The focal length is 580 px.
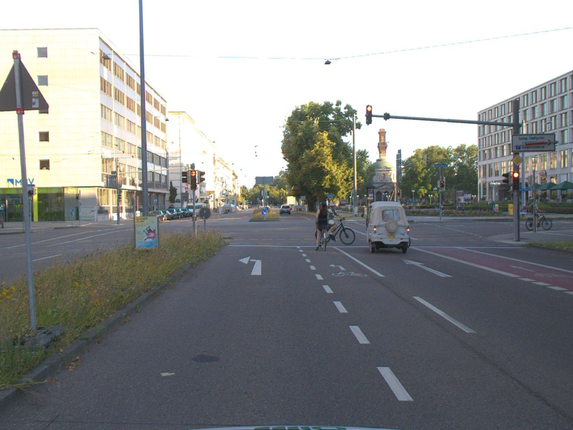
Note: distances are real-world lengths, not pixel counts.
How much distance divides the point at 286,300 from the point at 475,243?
18008mm

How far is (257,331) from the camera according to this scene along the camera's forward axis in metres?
7.17

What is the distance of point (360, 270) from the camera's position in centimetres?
1443

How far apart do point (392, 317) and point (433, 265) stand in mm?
7906

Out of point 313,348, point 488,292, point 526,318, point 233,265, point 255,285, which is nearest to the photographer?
point 313,348

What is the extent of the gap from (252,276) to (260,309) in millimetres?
4189

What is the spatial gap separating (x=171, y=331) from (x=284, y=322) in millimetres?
1546

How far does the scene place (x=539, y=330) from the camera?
7.58 meters

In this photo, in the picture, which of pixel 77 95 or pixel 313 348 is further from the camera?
pixel 77 95

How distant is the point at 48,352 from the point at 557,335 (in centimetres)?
584

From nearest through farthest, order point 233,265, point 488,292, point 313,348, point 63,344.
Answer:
point 63,344, point 313,348, point 488,292, point 233,265

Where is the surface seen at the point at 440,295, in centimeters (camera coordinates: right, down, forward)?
(276, 136, 1044)

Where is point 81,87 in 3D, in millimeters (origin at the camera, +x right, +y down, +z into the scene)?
(-25344, -14987, 70885)

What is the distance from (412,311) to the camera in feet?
28.6

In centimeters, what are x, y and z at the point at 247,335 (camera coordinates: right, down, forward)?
(-47, 138, 695)

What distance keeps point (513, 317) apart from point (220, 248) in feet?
43.2

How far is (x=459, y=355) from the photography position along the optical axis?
6212mm

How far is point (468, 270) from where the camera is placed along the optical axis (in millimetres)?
14618

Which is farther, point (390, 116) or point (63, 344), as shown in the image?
point (390, 116)

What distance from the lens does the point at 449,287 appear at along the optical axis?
11.4m

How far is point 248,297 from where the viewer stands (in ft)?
32.2

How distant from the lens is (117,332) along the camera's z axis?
22.7 ft

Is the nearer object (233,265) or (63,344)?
(63,344)
